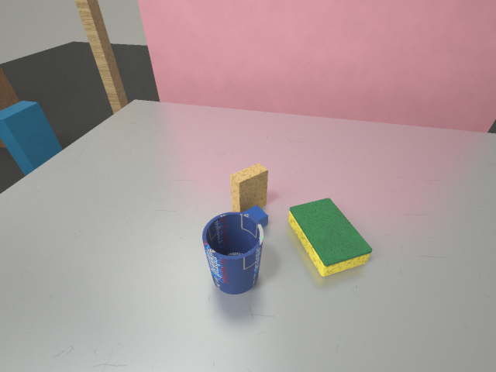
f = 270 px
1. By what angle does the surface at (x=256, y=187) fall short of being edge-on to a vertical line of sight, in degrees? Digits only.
0
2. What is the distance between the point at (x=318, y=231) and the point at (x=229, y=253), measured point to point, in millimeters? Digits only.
121
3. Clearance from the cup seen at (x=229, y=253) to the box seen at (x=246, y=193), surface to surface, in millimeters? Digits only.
60
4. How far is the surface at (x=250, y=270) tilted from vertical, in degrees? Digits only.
3
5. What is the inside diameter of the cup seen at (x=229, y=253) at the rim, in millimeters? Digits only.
58
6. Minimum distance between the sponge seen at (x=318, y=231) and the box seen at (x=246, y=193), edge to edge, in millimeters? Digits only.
46
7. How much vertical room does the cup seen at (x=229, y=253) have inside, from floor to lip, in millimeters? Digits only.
69
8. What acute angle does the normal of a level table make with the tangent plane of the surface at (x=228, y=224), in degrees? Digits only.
3
